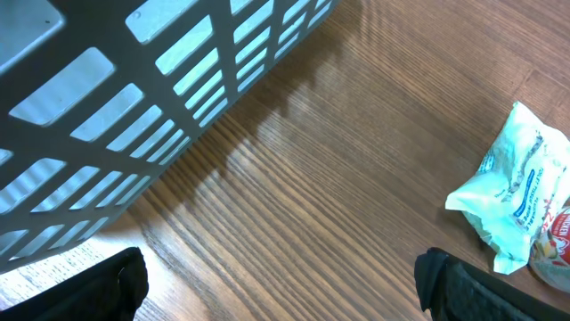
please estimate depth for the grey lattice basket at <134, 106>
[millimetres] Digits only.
113
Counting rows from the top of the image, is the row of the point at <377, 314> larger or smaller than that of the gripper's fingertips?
larger
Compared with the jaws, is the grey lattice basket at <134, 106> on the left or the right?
left
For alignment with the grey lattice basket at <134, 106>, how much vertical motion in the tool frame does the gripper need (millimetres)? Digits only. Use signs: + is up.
42
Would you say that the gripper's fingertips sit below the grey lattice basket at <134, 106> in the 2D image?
yes
